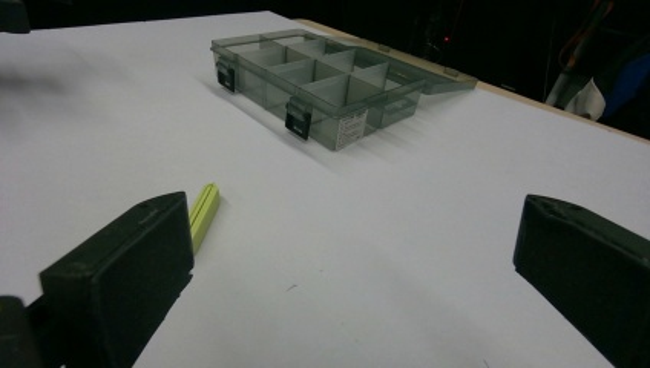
<question>Give me the depth of point (x=569, y=108). Answer in mm. Tell me briefly.</question>
<answer>The distance from the camera to point (x=569, y=108) is 907 millimeters.</answer>
<question>By what amount is point (x=40, y=154) deeper than point (x=359, y=249)? Answer in mm. Tell me briefly.</question>
<answer>Along the optical axis, point (x=40, y=154) is offset behind point (x=359, y=249) by 41 millimeters.</answer>
<question>Tell me the distance from the viewpoint to point (x=264, y=235). Answer in mm. Tell me briefly.</question>
<answer>The distance between the lens and point (x=264, y=235) is 203 millimeters.</answer>
